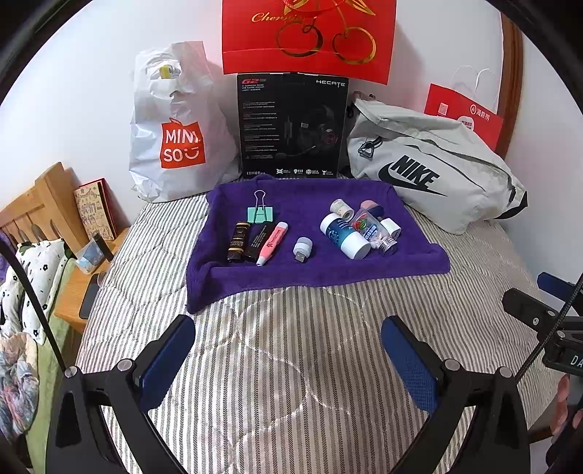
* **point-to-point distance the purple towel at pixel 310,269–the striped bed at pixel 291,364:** 4.3 inches.
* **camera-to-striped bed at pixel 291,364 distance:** 8.5 inches.
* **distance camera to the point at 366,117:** 13.7 inches.
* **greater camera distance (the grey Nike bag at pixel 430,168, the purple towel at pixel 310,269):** The grey Nike bag.
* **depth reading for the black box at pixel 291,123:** 15.0 inches.
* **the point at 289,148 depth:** 16.6 inches.
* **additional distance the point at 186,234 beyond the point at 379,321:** 4.0 inches.
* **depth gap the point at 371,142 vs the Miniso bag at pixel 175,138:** 3.4 inches.
